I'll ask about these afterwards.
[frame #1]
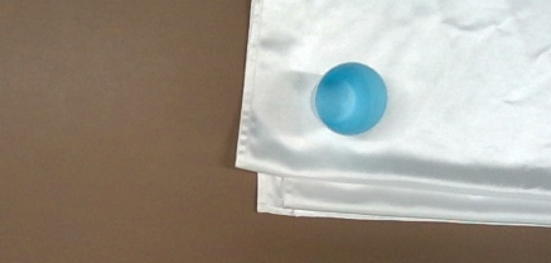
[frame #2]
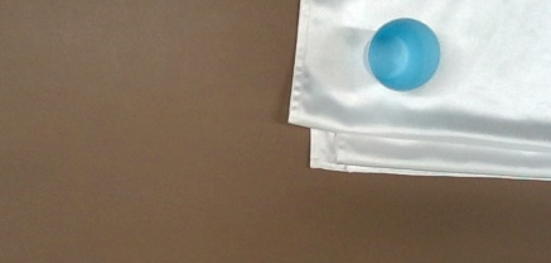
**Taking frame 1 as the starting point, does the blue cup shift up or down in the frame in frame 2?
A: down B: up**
B

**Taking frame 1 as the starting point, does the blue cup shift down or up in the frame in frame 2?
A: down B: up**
B

